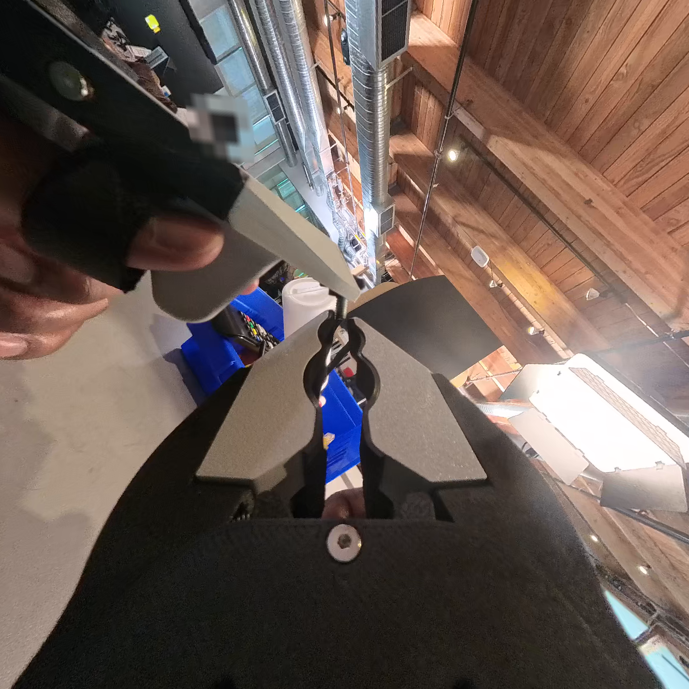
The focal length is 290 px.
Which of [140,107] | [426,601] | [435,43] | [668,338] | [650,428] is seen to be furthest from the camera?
[435,43]

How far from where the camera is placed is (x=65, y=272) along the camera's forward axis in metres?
0.097

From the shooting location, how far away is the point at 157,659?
38 mm

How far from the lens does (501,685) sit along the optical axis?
0.037 meters

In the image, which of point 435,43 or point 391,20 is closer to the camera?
point 391,20

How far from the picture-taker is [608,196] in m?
2.232

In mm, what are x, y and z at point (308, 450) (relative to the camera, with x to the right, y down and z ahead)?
(-9, 26, 70)

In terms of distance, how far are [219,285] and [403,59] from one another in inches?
156.82

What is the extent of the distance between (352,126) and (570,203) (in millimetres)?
4030

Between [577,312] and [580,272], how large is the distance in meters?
0.516

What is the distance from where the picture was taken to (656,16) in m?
1.583

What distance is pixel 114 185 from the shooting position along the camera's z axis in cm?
7.5

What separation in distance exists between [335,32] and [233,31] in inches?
86.53

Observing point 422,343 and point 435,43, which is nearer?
point 422,343

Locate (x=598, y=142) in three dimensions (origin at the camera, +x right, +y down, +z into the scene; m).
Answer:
(1.901, -1.513, 2.167)

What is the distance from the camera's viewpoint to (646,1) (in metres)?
1.582

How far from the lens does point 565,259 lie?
3.053m

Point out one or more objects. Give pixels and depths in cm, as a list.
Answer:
- table (74, 429): 15.5 cm
